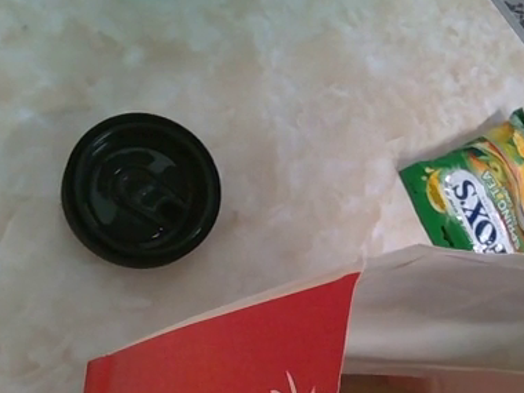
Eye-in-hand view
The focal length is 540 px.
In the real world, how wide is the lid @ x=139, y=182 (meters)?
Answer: approx. 0.089 m
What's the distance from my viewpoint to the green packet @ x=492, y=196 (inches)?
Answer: approx. 17.9 in
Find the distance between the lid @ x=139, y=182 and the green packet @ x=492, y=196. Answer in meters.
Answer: approx. 0.281 m
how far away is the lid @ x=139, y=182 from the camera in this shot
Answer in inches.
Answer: approx. 13.0 in
